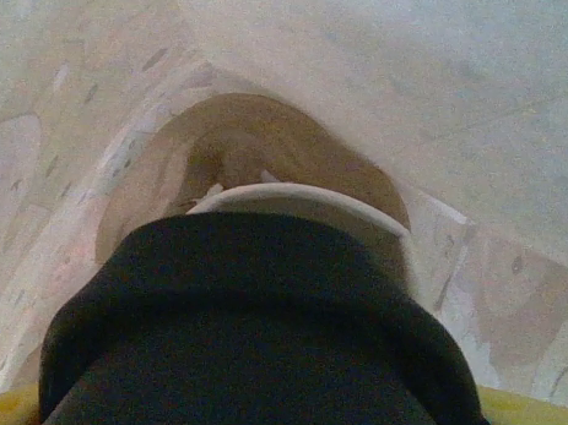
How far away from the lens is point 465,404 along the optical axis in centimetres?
8.0

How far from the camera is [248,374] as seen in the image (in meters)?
0.066

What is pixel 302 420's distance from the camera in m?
0.060

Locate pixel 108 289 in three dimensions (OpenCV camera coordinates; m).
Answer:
(-0.027, 0.012, 0.073)

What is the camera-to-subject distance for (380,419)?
63 mm

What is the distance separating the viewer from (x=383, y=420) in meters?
0.063

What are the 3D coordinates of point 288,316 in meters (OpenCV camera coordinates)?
(0.001, 0.017, 0.077)

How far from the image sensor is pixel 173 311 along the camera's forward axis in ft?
0.249

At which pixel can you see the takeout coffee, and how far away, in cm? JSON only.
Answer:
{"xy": [259, 336], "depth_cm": 7.3}

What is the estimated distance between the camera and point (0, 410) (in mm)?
73

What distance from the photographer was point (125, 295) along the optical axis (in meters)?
0.072
